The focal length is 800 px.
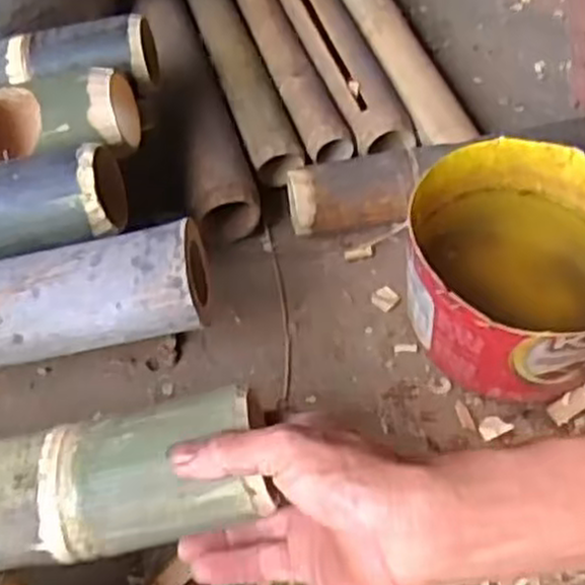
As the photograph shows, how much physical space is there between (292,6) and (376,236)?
0.791 feet

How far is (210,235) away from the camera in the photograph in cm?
59.8

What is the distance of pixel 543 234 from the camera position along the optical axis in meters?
0.58

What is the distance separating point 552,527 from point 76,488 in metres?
0.21

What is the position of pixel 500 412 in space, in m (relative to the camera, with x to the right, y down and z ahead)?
(0.138, 0.077, 0.537)

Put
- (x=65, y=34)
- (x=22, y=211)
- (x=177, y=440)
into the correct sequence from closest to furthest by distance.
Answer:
(x=177, y=440)
(x=22, y=211)
(x=65, y=34)

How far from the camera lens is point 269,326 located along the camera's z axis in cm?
57.4

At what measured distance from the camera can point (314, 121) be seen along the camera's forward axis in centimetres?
61.1

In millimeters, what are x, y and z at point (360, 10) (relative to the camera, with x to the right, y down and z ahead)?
(60, -249, 678)

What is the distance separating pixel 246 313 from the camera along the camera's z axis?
0.58 m

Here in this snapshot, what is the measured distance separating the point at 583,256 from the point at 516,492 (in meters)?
0.29

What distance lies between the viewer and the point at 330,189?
570 mm

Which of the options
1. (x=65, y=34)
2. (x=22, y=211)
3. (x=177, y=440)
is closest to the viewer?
(x=177, y=440)

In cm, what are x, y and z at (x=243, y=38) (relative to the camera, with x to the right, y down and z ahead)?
(-4.2, -22.2, 67.6)

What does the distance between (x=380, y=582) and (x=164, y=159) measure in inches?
15.05

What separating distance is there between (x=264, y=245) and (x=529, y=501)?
328 mm

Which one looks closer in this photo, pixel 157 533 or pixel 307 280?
pixel 157 533

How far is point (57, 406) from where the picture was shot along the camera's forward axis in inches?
22.01

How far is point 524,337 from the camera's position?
461 millimetres

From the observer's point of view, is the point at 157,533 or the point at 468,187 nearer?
the point at 157,533

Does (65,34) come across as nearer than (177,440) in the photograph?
No

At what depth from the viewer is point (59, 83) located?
511 mm

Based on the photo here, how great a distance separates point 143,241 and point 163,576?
19.4 cm
